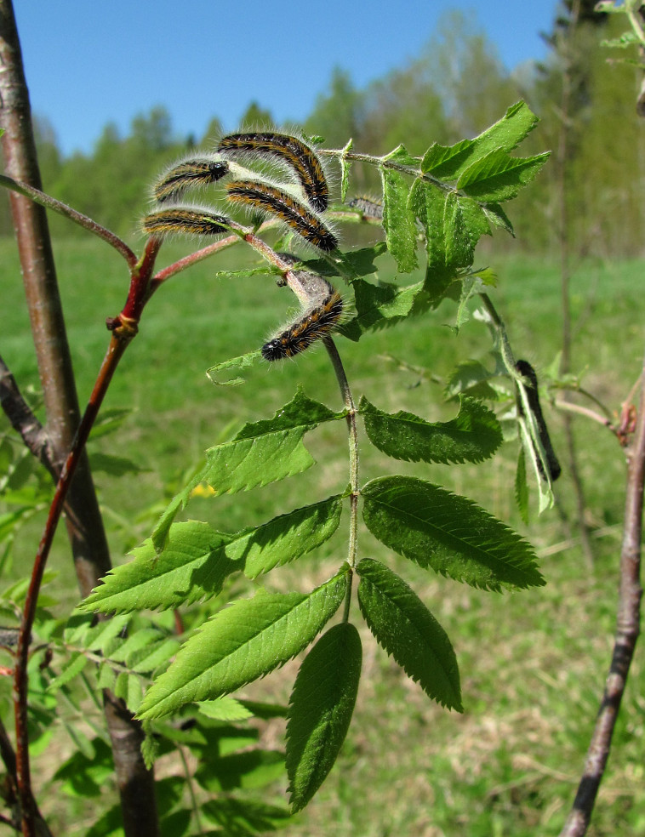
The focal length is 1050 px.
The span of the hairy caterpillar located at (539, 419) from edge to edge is 0.6 cm.
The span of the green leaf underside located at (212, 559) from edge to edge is 1.6 cm.
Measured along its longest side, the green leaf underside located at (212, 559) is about 5.8 cm.
